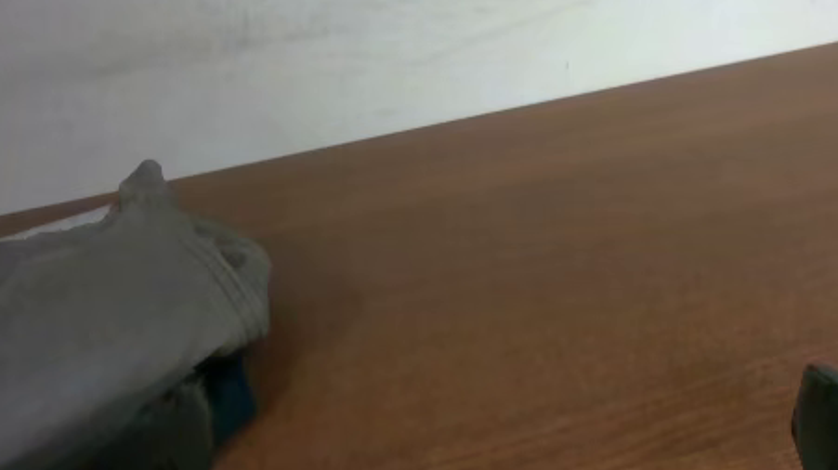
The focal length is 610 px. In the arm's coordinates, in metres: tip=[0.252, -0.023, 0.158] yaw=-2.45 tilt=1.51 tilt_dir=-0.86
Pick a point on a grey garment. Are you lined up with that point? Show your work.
Grey garment: at (73, 316)
Spot straight below the gripper: below the picture
Offset right in the picture ≈ -0.231 m
Offset up in the picture ≈ 0.157 m
Picture right, in the arm's axes = (cos(yaw), sin(yaw)) = (cos(-2.45), sin(-2.45)) = (-0.770, -0.638)
Picture up, in the arm's axes = (-sin(yaw), cos(yaw)) = (0.638, -0.770)
Move = offset right × picture right + offset up × picture up = -0.231 × (-0.770, -0.638) + 0.157 × (0.638, -0.770) = (0.278, 0.026) m
Target = tip + move = (0.252, -0.023) + (0.278, 0.026) = (0.530, 0.003) m
Length of the move = √(0.278² + 0.026²) = 0.279 m
Lined up (within 0.02 m)? 0.279 ≥ 0.02, so no
